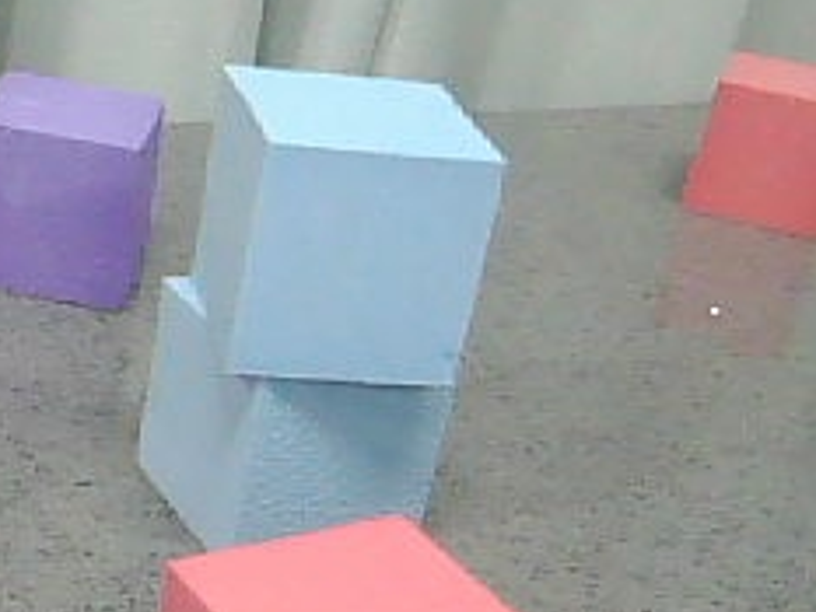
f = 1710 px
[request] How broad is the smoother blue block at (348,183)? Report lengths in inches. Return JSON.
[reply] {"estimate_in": 2.9}
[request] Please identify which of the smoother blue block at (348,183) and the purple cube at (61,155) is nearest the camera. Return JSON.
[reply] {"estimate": "smoother blue block"}
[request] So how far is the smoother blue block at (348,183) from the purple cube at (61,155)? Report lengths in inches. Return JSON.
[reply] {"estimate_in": 7.3}
